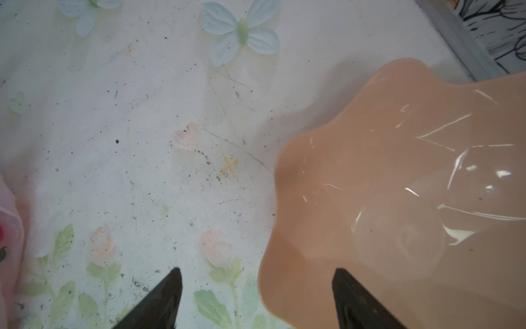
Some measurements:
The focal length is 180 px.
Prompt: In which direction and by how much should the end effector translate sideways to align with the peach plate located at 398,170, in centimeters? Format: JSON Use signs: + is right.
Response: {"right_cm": 14.4}

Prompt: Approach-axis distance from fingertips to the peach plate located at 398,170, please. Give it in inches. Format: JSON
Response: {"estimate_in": 4.1}

